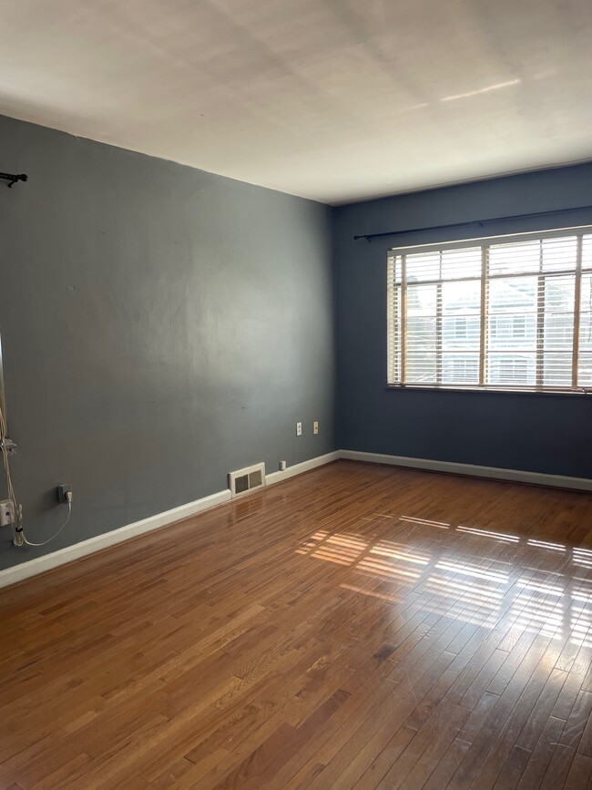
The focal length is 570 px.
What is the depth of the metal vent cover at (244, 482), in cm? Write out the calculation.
Edge pixels: (228, 486), (265, 474)
Physical size: about 33.3 cm
Size in pixels = sqrt((265 - 228)^2 + (486 - 474)^2) = 39 px
Depth = focal length * physical size / size in pixels = 570 * 33.3 / 39 = 486.7 cm
